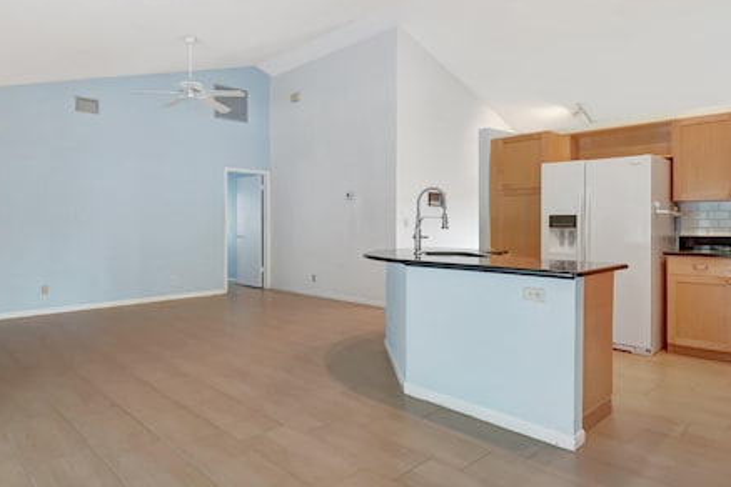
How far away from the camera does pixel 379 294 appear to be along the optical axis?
669 cm

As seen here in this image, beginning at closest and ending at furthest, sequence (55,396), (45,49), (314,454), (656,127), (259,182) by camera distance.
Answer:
(314,454)
(55,396)
(45,49)
(656,127)
(259,182)

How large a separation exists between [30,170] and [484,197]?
18.2ft

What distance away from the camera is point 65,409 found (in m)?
2.97

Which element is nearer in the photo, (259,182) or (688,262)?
(688,262)

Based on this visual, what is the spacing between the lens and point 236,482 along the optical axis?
2247 mm

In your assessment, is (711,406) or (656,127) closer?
(711,406)

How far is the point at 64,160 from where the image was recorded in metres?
5.78

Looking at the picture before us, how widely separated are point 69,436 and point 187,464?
31.0 inches

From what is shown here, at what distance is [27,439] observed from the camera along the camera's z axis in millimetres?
2555

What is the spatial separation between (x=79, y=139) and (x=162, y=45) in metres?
1.98

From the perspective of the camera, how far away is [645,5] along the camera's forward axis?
5075 millimetres

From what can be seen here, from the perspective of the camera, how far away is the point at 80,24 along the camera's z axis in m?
3.65

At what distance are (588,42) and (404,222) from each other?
112 inches

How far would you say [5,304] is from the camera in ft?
17.8

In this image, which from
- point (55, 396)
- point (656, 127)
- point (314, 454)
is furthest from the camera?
point (656, 127)

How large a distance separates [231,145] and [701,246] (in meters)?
5.89

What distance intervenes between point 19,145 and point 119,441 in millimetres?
4523

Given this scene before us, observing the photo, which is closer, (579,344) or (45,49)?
(579,344)

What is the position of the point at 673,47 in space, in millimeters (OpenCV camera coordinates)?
(3072, -2000, 5407)

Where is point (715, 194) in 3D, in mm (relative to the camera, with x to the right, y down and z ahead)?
(2904, -432, 4618)

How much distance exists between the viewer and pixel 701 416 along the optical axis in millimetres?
3320

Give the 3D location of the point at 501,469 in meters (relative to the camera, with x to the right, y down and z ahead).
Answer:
(0.61, 1.04, 2.50)
